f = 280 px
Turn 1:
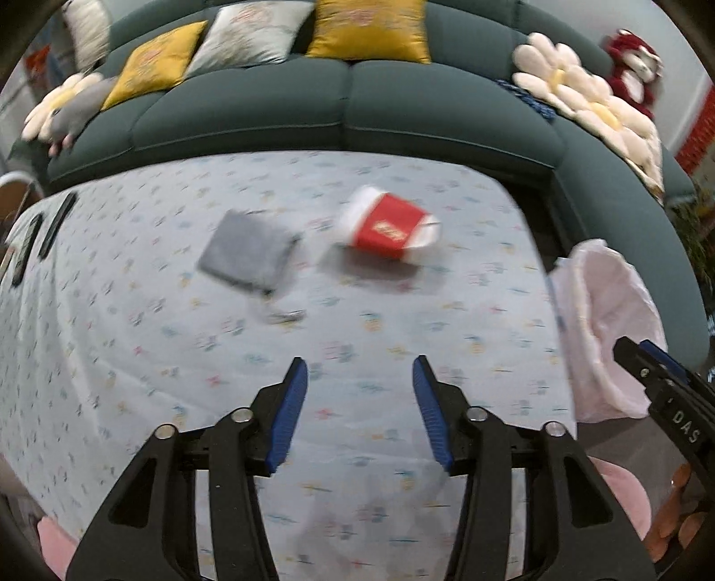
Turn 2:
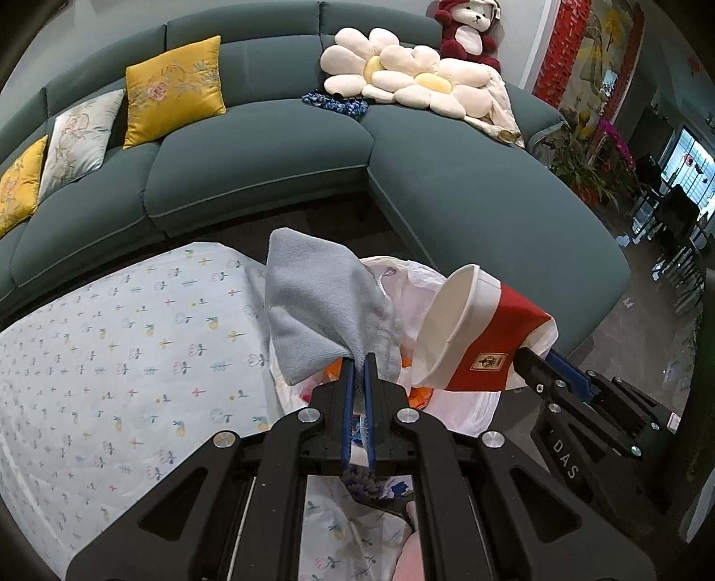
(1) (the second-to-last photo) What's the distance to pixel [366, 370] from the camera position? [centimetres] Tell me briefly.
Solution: Along the camera's viewing axis, pixel [366, 370] is 21.8 centimeters out.
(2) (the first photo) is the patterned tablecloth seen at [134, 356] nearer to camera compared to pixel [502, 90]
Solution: yes
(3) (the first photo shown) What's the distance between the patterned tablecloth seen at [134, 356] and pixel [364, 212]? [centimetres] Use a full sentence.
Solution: Measured in 3D, the distance from the patterned tablecloth seen at [134, 356] to pixel [364, 212] is 27.0 centimeters.
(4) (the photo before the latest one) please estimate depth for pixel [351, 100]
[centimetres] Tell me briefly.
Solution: The z-distance from the camera to pixel [351, 100] is 59.1 centimeters.
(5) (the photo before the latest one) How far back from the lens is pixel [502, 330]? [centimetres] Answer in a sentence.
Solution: The distance between the camera and pixel [502, 330] comes out to 24.1 centimeters.
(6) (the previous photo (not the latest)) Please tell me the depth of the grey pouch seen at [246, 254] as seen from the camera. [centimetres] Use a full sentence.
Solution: Seen from the camera, the grey pouch seen at [246, 254] lies at a depth of 23.6 centimeters.
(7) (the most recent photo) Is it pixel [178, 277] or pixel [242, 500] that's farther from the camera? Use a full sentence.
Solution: When pixel [178, 277] and pixel [242, 500] are compared by camera distance, the farther is pixel [178, 277].
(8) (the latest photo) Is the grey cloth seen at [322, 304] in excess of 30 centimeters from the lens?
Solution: no
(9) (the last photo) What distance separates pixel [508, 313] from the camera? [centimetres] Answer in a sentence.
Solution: The distance between the camera and pixel [508, 313] comes out to 13.5 centimeters.
